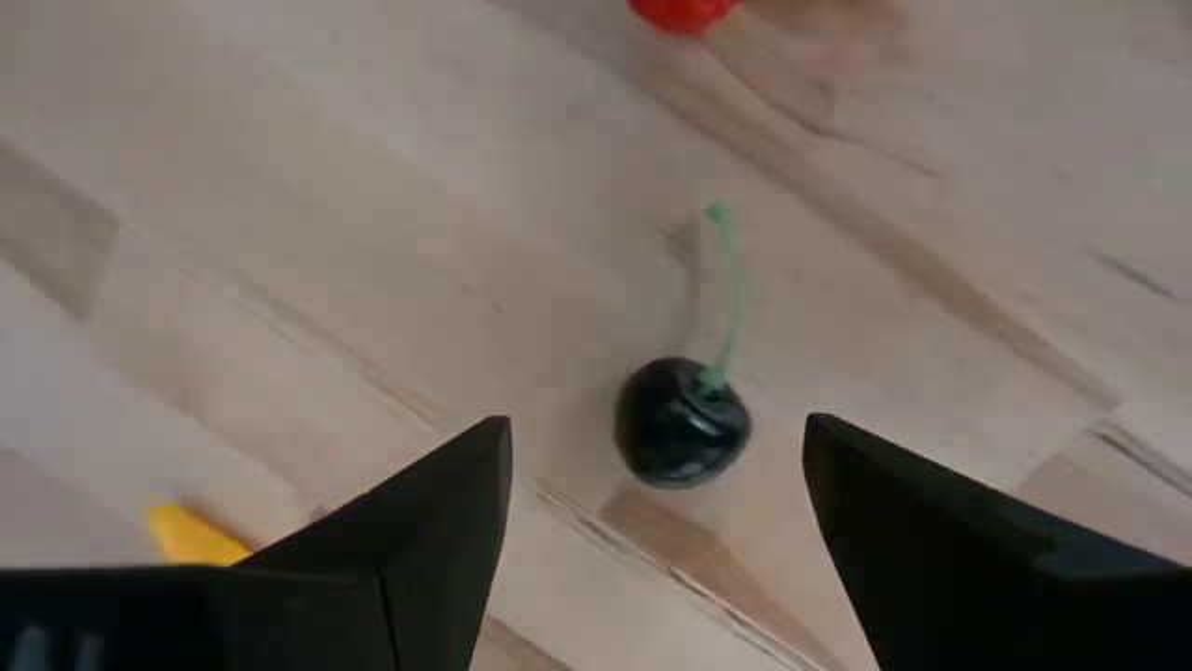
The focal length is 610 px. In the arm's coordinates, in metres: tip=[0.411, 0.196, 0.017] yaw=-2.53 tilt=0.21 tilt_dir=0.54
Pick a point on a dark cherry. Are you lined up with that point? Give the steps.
Dark cherry: at (684, 420)
Where the gripper would land: (669, 428)
Gap right in the image ≈ 0.003 m
Gap up in the image ≈ 0.001 m
Image right, in the arm's axes = (cos(yaw), sin(yaw)) = (cos(-2.53), sin(-2.53)) = (-0.819, -0.574)
Image up, in the arm's axes = (-sin(yaw), cos(yaw)) = (0.574, -0.819)
Move = gap right × image right + gap up × image up = 0.003 × (-0.819, -0.574) + 0.001 × (0.574, -0.819) = (-0.002, -0.003) m
Goal = tip + move = (0.411, 0.196) + (-0.002, -0.003) = (0.409, 0.193) m
Distance to move = √((-0.002)² + (-0.003)²) = 0.004 m
Lined up (within 0.02 m)? 0.004 < 0.02, so yes
